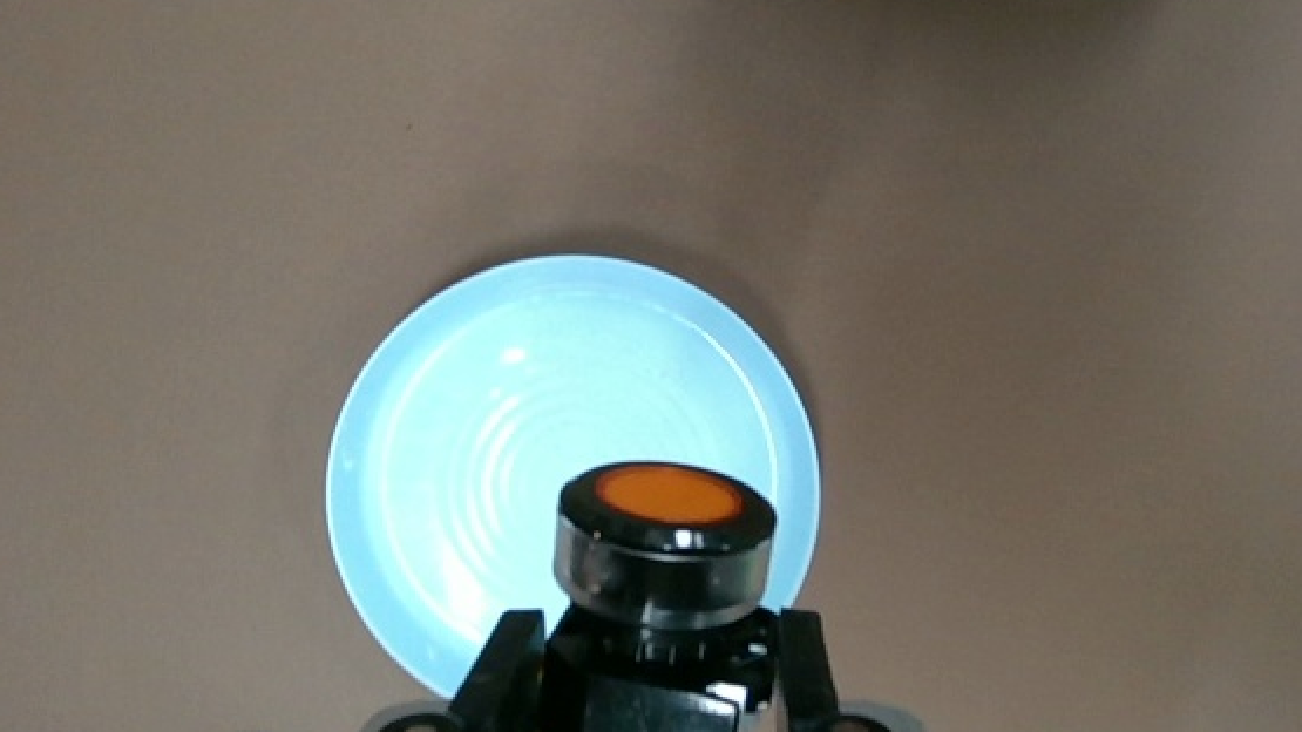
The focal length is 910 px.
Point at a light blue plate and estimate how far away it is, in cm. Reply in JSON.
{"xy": [547, 369], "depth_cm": 34.9}
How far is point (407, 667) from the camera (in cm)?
34.5
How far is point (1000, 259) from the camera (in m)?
0.369
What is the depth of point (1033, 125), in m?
0.364
